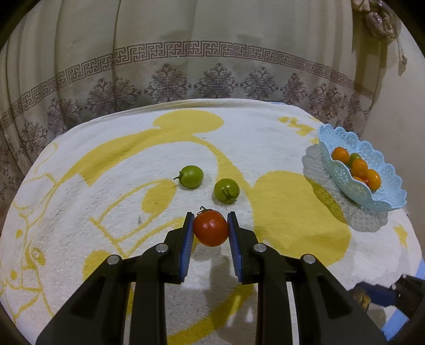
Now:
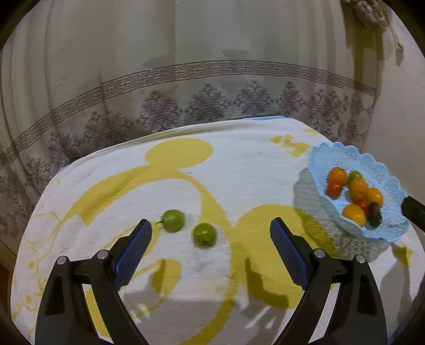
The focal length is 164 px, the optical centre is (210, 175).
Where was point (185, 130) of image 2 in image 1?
[195, 103]
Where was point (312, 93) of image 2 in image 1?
[315, 86]
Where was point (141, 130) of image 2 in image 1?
[148, 101]
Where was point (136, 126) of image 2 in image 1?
[143, 96]
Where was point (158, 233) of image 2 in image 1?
[174, 190]
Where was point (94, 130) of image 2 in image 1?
[99, 97]
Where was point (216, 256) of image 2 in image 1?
[238, 213]
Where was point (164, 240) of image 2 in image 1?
[180, 197]
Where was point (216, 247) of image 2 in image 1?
[237, 205]
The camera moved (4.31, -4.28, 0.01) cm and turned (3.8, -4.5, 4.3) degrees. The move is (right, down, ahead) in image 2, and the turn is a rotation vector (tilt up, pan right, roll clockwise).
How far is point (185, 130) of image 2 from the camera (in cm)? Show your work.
Match in image 1: (195, 103)
Lens distortion: too large to triangulate
Estimated depth: about 41.1 cm
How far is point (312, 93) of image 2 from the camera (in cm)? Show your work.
Match in image 1: (315, 86)
Lens distortion: too large to triangulate
Estimated depth: about 43.2 cm
